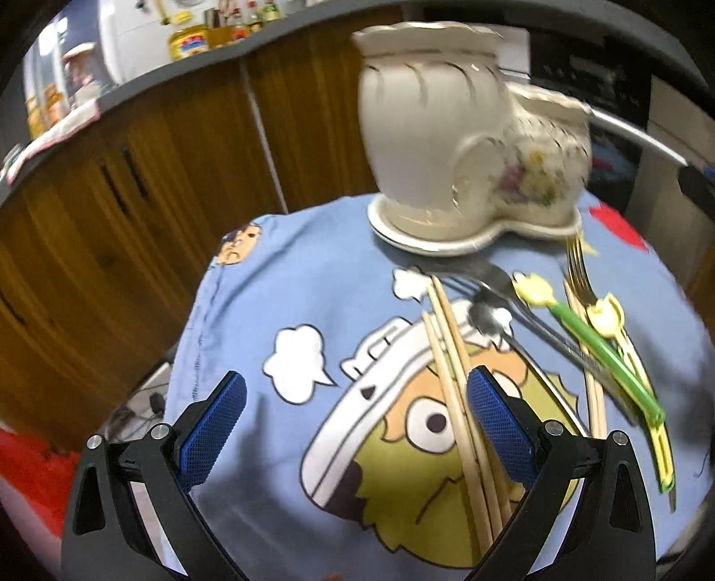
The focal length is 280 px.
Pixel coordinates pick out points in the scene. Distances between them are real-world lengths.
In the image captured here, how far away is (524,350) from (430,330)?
0.184 feet

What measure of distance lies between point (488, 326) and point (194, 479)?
0.514 ft

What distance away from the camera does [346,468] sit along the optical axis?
104 millimetres

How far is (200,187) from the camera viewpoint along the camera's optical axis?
1.926ft

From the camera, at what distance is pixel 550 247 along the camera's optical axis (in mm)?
180

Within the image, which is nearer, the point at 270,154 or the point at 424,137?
the point at 424,137

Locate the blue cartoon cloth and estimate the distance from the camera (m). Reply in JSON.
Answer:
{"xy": [277, 286], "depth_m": 0.180}

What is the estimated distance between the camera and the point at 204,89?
0.458m

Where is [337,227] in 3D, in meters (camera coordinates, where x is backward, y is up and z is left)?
(-0.217, 0.055, 0.016)

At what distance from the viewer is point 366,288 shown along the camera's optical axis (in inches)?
6.91

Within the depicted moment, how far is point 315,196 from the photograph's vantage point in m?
0.723

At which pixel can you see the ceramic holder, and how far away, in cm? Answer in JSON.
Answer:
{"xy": [447, 133], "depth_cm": 11.0}

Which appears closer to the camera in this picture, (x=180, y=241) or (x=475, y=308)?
(x=475, y=308)

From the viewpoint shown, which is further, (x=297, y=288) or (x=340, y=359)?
(x=297, y=288)

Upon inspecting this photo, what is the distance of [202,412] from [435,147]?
150mm

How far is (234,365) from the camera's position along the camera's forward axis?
0.144 meters

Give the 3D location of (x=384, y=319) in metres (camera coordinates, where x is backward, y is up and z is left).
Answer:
(-0.159, -0.014, -0.016)

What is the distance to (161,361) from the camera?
2.153 ft

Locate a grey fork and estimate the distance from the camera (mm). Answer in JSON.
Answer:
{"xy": [491, 286], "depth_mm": 150}

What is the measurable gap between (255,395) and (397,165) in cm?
14.4
